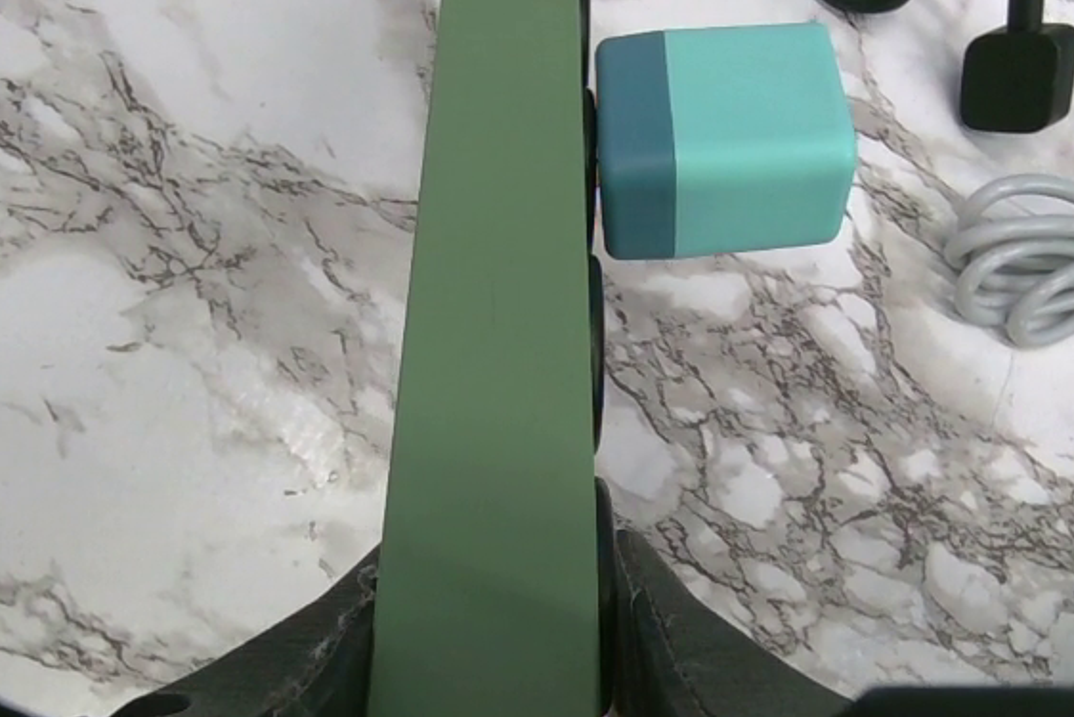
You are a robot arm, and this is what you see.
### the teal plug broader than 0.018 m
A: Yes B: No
A

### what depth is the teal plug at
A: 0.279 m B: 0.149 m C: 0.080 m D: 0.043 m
B

